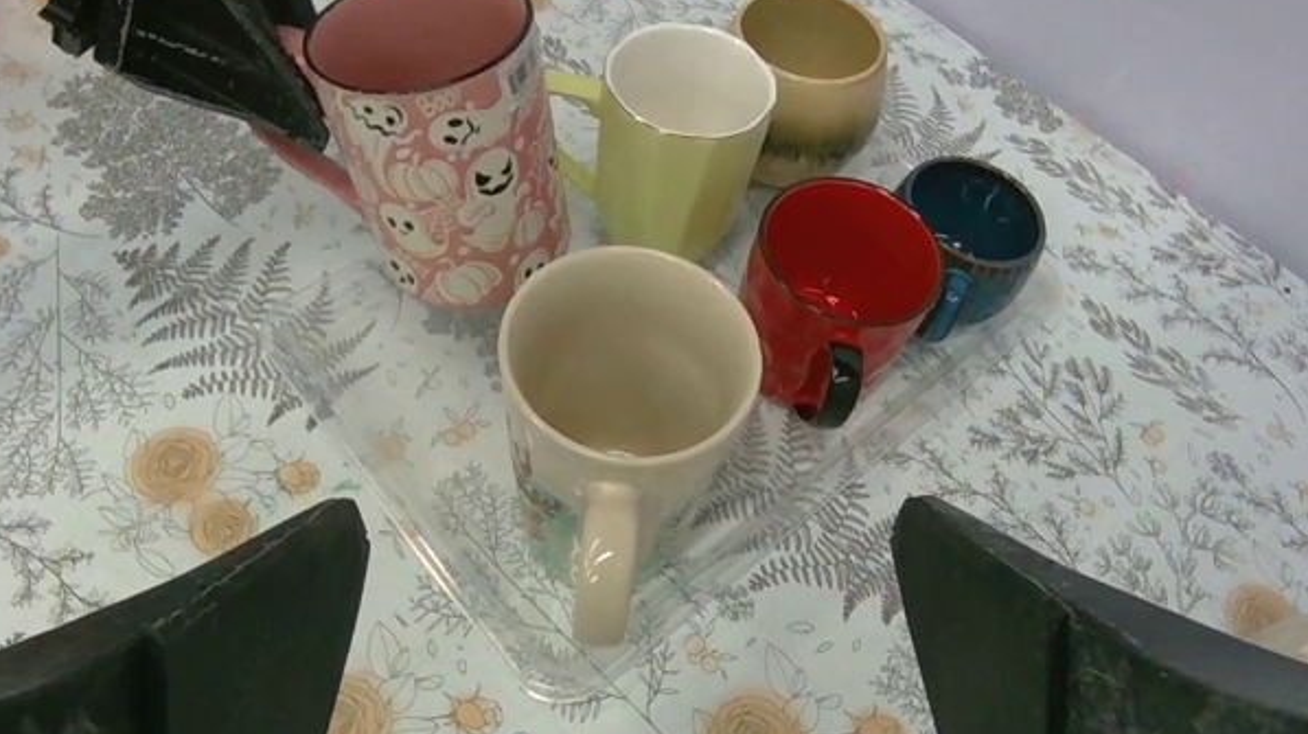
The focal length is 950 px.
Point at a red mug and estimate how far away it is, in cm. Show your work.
Location: (827, 274)
Opposite edges: (763, 395), (890, 192)
Apparent span = sqrt((890 - 763)^2 + (395 - 192)^2) = 239 px
Real span ≈ 11.6 cm
Distance = focal length * real span / apparent span = 950 * 11.6 / 239 = 46.1 cm
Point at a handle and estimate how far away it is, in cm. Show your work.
Location: (607, 522)
Opposite edges: (597, 644), (613, 482)
Apparent span = sqrt((613 - 597)^2 + (644 - 482)^2) = 163 px
Real span ≈ 5.5 cm
Distance = focal length * real span / apparent span = 950 * 5.5 / 163 = 32.1 cm
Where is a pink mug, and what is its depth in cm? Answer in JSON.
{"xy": [421, 49], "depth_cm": 39.1}
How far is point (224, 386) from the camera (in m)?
0.46
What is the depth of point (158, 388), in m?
0.46
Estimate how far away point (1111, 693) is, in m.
0.08
